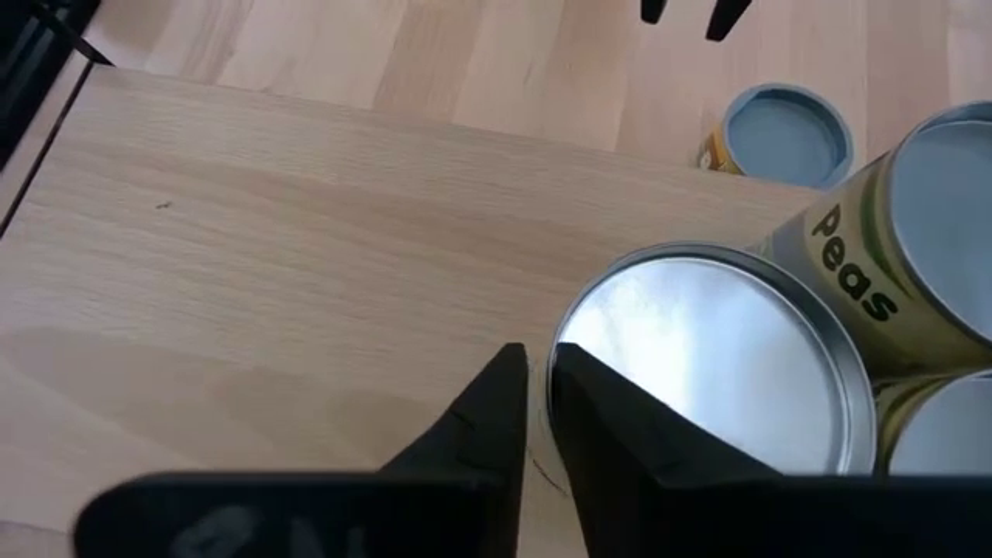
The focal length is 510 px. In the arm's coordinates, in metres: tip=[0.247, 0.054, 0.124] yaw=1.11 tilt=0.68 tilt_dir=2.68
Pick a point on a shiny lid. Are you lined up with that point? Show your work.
Shiny lid: pixel (698, 318)
Spot straight below the gripper: (520, 399)
Offset right in the picture ≈ 0.034 m
Offset up in the picture ≈ 0.009 m
Picture right, in the arm's axes = (cos(yaw), sin(yaw)) = (cos(1.11), sin(1.11)) = (0.445, 0.896)
Picture up, in the arm's axes = (-sin(yaw), cos(yaw)) = (-0.896, 0.445)
Move = offset right · picture right + offset up · picture up = 0.034 · (0.445, 0.896) + 0.009 · (-0.896, 0.445) = (0.007, 0.034) m
New position = tip + move = (0.247, 0.054) + (0.007, 0.034) = (0.254, 0.088) m
Length of the move = √(0.007² + 0.034²) = 0.035 m
Lined up (within 0.02 m)? 0.035 ≥ 0.02, so no
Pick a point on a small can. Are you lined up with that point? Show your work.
Small can: pixel (780, 140)
Spot straight below the gripper: (520, 399)
Offset right in the picture ≈ 0.137 m
Offset up in the picture ≈ 0.133 m
Picture right, in the arm's axes = (cos(yaw), sin(yaw)) = (cos(1.11), sin(1.11)) = (0.445, 0.896)
Picture up, in the arm's axes = (-sin(yaw), cos(yaw)) = (-0.896, 0.445)
Move = offset right · picture right + offset up · picture up = 0.137 · (0.445, 0.896) + 0.133 · (-0.896, 0.445) = (-0.058, 0.182) m
New position = tip + move = (0.247, 0.054) + (-0.058, 0.182) = (0.189, 0.236) m
Length of the move = √((-0.058)² + 0.182²) = 0.191 m
Lined up (within 0.02 m)? 0.191 ≥ 0.02, so no
